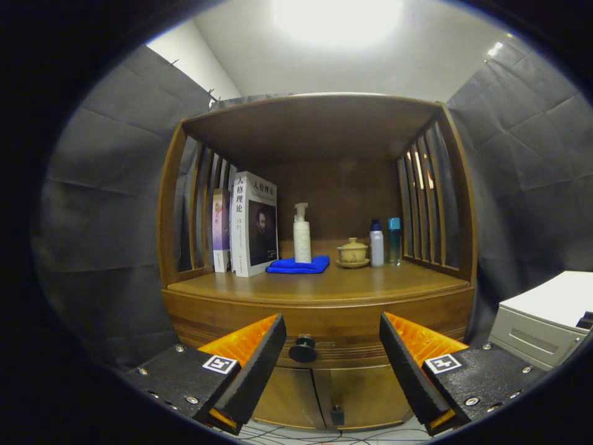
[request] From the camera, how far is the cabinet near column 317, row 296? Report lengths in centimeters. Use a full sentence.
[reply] Seen from the camera, the cabinet near column 317, row 296 lies at a depth of 28.2 cm.
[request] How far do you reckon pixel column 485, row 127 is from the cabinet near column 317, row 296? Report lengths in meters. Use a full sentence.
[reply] Pixel column 485, row 127 and the cabinet near column 317, row 296 sit about 1.364 m from each other.
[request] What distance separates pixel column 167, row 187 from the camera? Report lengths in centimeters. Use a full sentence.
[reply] Relative to the camera, pixel column 167, row 187 sits at a depth of 32.9 cm.
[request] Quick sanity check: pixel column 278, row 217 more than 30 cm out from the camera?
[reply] yes
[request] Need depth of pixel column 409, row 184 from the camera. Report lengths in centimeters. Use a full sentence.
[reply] Pixel column 409, row 184 has a depth from the camera of 48.7 cm.
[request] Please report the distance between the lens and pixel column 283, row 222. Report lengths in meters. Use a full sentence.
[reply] Looking through the camera, pixel column 283, row 222 is about 0.651 m away.
